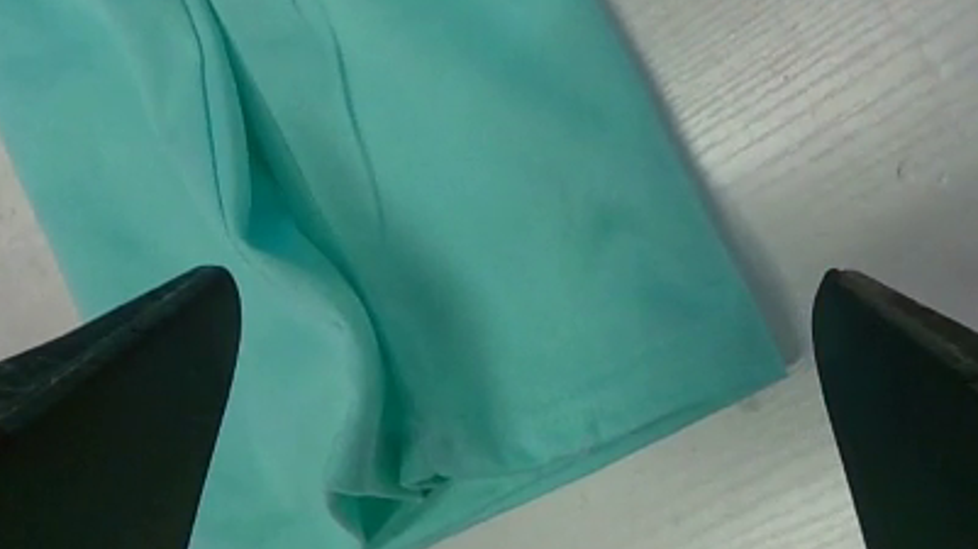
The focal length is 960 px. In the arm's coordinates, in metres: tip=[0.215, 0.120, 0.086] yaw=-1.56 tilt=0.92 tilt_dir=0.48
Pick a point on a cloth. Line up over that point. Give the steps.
Cloth: at (284, 37)
Spot straight below the gripper: (698, 214)
Gap right in the picture: about -0.128 m
Gap up in the picture: about 0.042 m
Picture right, in the arm's axes = (cos(yaw), sin(yaw)) = (cos(-1.56), sin(-1.56)) = (0.011, -1.000)
Picture up, in the arm's axes = (-sin(yaw), cos(yaw)) = (1.000, 0.011)
Move = gap right * picture right + gap up * picture up = -0.128 * (0.011, -1.000) + 0.042 * (1.000, 0.011) = (0.041, 0.128) m
Goal = tip + move = (0.215, 0.120) + (0.041, 0.128) = (0.256, 0.248) m
Length of the move = sqrt(0.041^2 + 0.128^2) = 0.134 m
Lined up before moving (within 0.02 m)? 0.134 >= 0.02, so no
